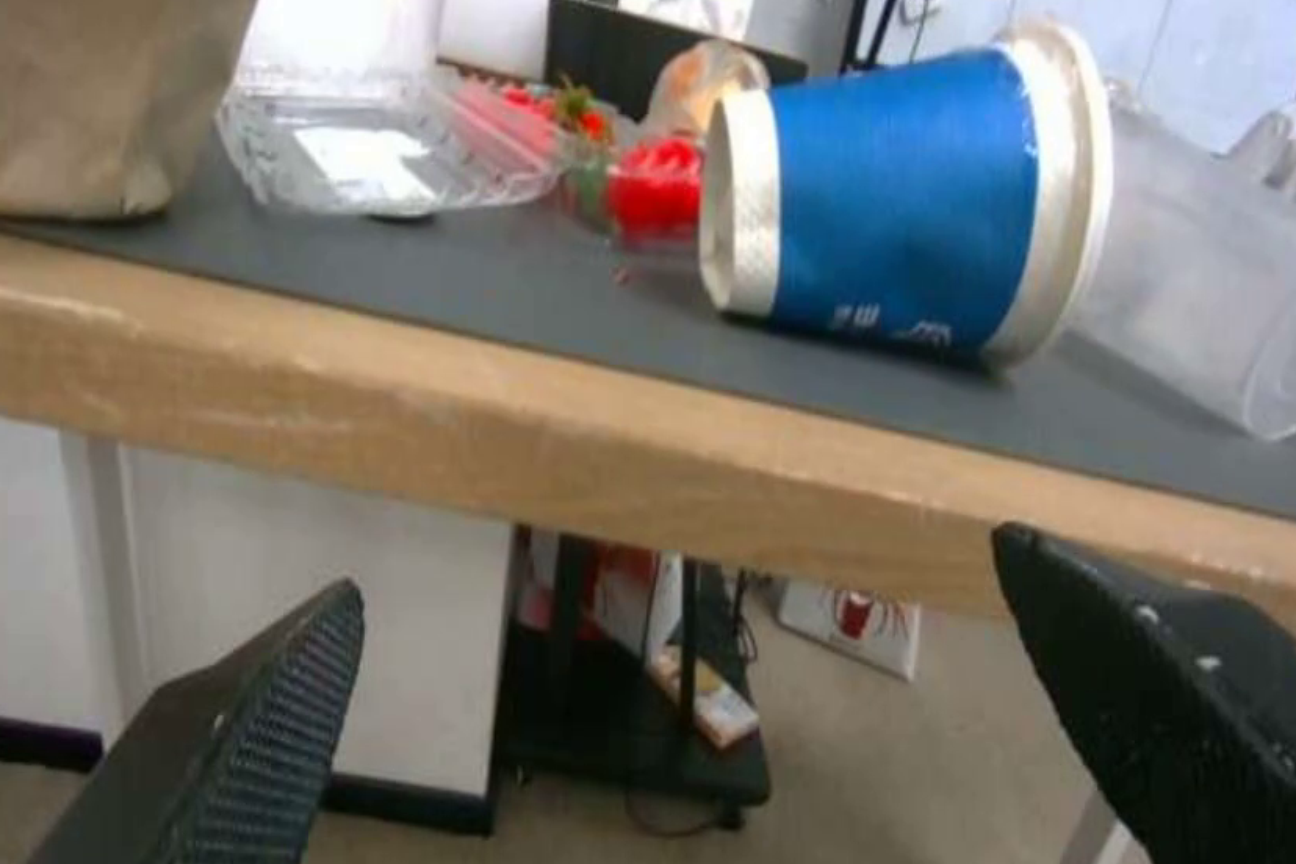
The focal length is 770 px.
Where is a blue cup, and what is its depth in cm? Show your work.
Pixel: (919, 202)
Endpoints: (703, 194), (1108, 194)
Span in the image = 1108 - 703 = 405 px
Actual span ~ 12.4 cm
Distance = focal length * actual span / span in the image = 770 * 12.4 / 405 = 23.6 cm
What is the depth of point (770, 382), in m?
0.208
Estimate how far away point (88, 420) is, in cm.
16.3
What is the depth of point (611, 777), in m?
1.096
